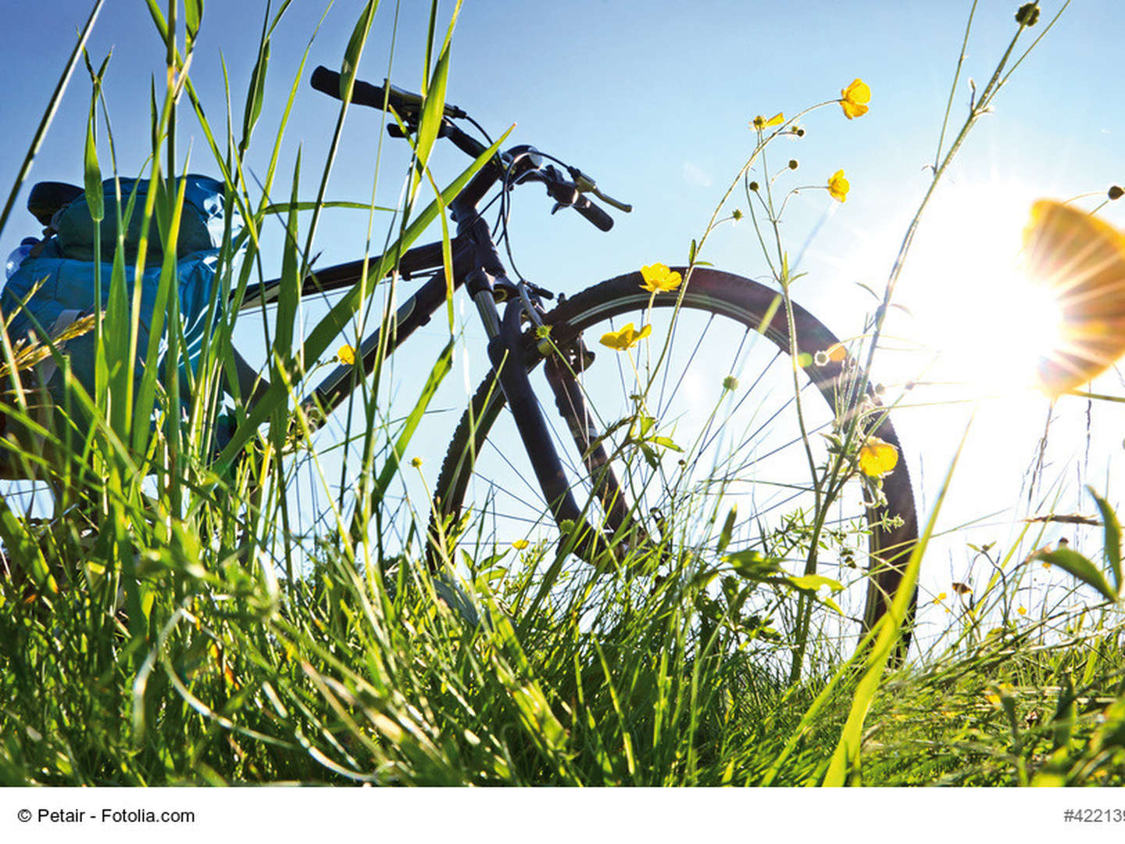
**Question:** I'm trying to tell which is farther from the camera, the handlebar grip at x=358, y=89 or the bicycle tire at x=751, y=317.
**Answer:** The handlebar grip

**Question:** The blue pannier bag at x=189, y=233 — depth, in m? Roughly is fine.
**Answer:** 1.4 metres

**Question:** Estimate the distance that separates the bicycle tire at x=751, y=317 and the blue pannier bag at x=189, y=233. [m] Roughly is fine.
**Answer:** 0.9 metres

